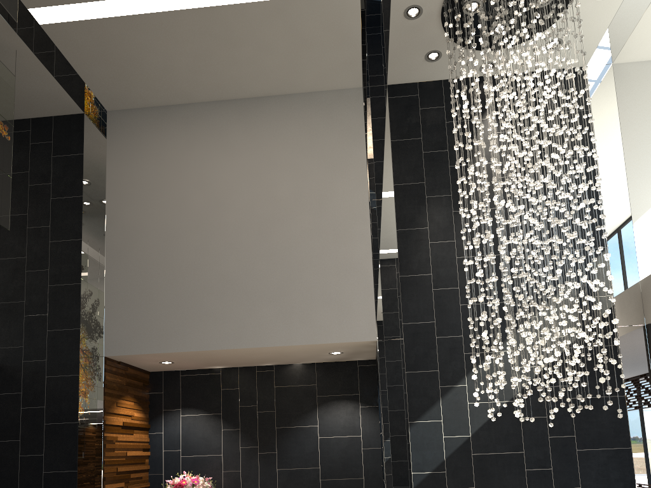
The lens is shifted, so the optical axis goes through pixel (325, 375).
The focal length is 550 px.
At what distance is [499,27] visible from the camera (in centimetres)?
532

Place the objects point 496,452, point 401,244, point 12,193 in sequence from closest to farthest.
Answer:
point 496,452 → point 401,244 → point 12,193

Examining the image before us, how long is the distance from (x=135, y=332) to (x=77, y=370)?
2.69ft

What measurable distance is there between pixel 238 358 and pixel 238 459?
1443mm

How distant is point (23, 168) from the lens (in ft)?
22.6

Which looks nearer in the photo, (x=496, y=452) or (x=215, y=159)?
(x=496, y=452)

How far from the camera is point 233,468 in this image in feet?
24.5

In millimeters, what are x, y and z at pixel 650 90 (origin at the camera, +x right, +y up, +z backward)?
(3760, 3304, -6351)

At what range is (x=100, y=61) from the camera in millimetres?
6035

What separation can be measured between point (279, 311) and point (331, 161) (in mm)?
1926

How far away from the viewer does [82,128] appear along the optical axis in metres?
6.89

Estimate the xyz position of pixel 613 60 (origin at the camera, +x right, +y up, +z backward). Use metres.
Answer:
(3.35, 3.67, -6.36)

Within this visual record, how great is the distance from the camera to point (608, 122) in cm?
634

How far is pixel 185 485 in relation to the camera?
22.7 ft

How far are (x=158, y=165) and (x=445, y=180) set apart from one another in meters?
3.49

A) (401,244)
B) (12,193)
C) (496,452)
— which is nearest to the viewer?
(496,452)

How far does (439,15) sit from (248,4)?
1930mm

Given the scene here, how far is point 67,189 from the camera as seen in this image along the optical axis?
6792 mm

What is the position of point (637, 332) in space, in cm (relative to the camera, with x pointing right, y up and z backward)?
(341, 47, -600)

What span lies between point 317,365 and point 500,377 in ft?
11.0

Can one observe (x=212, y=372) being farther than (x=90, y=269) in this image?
Yes

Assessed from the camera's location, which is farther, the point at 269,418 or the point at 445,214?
the point at 269,418

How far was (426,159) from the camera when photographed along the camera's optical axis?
6459 millimetres
